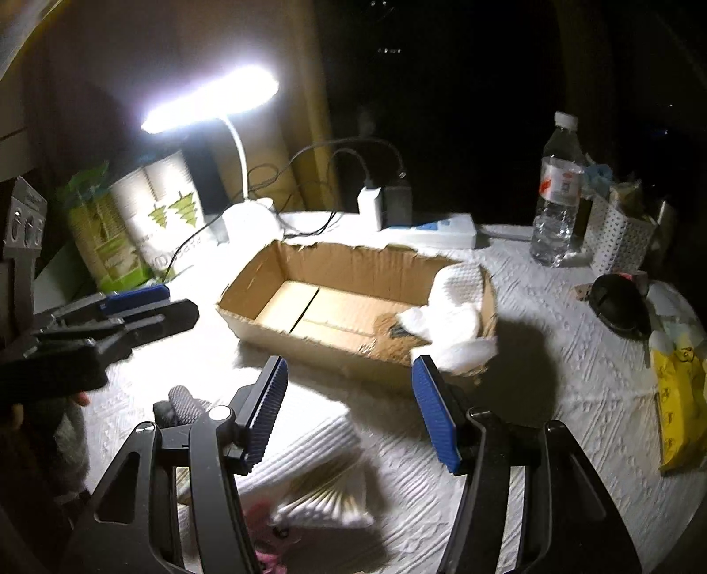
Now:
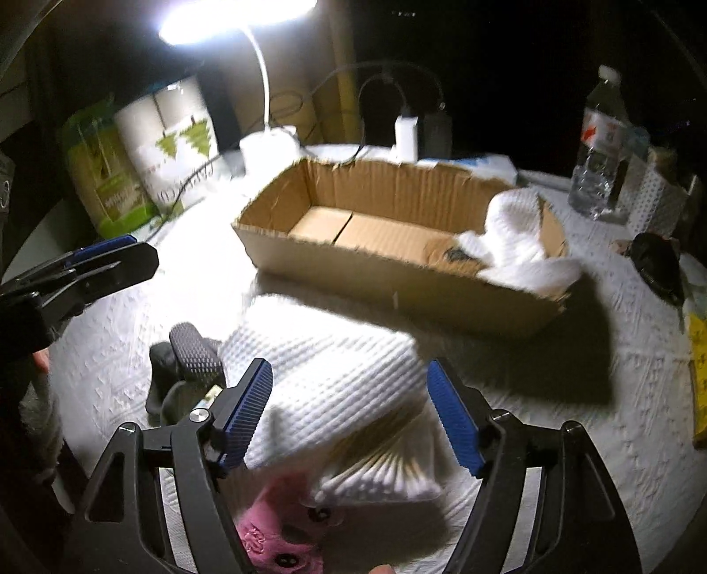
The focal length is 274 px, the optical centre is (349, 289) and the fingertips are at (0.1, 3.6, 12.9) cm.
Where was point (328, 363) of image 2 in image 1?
[283, 427]
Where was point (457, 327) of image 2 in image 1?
[399, 392]
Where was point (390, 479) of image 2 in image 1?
[329, 509]
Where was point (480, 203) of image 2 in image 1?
[427, 277]
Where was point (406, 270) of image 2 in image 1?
[345, 354]
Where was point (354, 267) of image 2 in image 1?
[308, 349]
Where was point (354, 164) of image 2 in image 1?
[317, 246]
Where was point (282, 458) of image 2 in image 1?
[250, 490]
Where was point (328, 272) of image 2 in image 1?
[291, 350]
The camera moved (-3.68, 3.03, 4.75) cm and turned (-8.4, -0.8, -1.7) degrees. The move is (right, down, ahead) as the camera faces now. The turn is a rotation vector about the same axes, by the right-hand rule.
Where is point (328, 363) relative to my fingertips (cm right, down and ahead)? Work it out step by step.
In image 1: (283, 427)
Lens distortion: too large to triangulate
Depth by eye ≈ 14.3 cm
Right of the camera = (x - centre x) * depth / focal length = (328 - 349) * 14.3 / 274 = -1.1 cm
Down from the camera = (y - centre y) * depth / focal length = (363 - 289) * 14.3 / 274 = 3.9 cm
Offset = (right, down, depth) - fingertips = (-1.1, 3.9, 14.3) - (0.1, 3.6, 12.9) = (-1.2, 0.3, 1.4) cm
Is that point where the fingertips would close? maybe
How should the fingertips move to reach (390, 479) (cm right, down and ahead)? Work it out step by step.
In image 1: (329, 509)
Lens distortion: too large to triangulate
Depth by eye ≈ 11.5 cm
Right of the camera ≈ 2.1 cm
Down from the camera ≈ 9.7 cm
Offset = (right, down, depth) - fingertips = (2.1, 9.7, 11.5) - (0.1, 3.6, 12.9) = (2.0, 6.1, -1.4) cm
Is that point where the fingertips would close? no
